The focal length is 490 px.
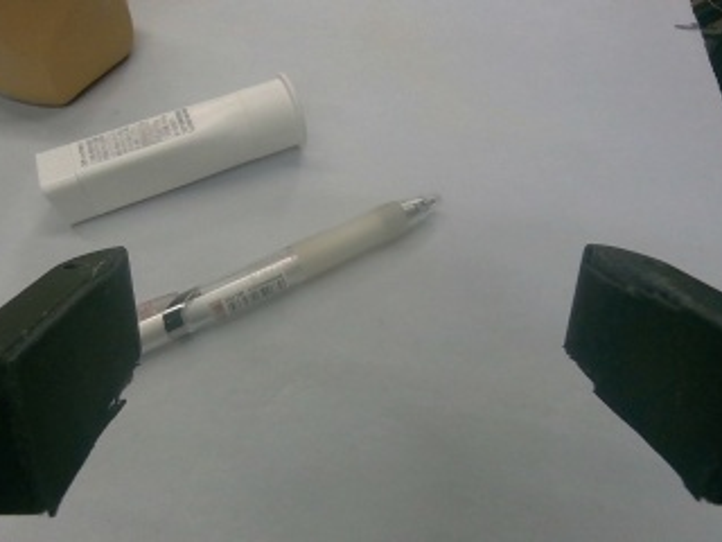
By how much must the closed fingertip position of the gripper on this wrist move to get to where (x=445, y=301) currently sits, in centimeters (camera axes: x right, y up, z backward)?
(2.7, -0.3, -4.0)

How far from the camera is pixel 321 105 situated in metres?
0.199

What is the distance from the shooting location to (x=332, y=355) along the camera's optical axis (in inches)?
5.53

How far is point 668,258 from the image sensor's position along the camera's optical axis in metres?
0.166

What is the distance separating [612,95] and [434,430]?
0.526 ft

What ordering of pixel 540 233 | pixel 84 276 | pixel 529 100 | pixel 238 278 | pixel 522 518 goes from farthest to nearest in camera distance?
pixel 529 100 → pixel 540 233 → pixel 238 278 → pixel 522 518 → pixel 84 276

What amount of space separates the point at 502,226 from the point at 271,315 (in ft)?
0.270

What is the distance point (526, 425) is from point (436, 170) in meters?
0.093

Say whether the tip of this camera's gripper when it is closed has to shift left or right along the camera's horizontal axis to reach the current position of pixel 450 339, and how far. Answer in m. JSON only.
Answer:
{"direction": "right", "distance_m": 0.027}

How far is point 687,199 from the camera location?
0.180m

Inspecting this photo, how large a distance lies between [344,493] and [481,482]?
0.113ft

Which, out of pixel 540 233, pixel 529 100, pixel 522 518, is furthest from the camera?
pixel 529 100

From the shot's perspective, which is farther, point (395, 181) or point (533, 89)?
point (533, 89)

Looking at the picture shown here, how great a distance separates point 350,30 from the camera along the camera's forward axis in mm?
228

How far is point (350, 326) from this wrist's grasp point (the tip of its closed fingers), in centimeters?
3.5

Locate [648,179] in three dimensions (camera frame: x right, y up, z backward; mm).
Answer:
(102, 33, -184)

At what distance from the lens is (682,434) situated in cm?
7.5

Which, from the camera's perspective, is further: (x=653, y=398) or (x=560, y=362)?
(x=560, y=362)

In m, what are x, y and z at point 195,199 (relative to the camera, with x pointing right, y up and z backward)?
(-0.059, 0.025, -0.169)

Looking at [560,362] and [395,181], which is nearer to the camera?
[560,362]

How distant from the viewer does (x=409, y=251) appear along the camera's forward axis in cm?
16.1

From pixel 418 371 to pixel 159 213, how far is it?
102 millimetres

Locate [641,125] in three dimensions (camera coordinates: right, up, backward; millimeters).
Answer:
(109, 57, -200)

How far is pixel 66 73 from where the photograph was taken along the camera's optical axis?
0.596 ft

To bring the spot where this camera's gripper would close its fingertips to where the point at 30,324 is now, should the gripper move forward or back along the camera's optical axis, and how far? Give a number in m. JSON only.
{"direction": "back", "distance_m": 0.050}

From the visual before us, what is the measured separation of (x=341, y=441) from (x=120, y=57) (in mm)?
184

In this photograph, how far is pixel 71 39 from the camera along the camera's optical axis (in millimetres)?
177
